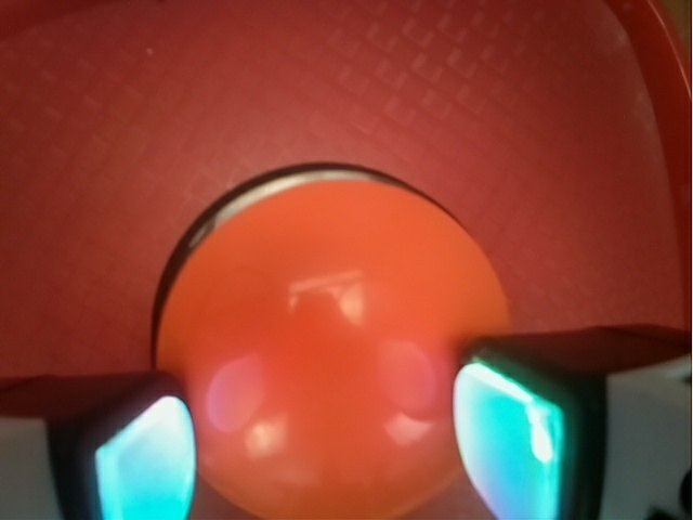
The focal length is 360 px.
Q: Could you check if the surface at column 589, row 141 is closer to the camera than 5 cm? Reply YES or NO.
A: NO
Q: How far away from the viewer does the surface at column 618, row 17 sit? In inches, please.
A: roughly 4.4 in
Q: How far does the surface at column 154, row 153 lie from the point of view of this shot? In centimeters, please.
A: roughly 9.5 cm
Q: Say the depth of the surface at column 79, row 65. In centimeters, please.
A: roughly 9.1 cm
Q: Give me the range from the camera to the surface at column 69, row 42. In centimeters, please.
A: roughly 9.0 cm
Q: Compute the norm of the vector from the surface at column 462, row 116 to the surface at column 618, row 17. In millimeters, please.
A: roughly 77 mm
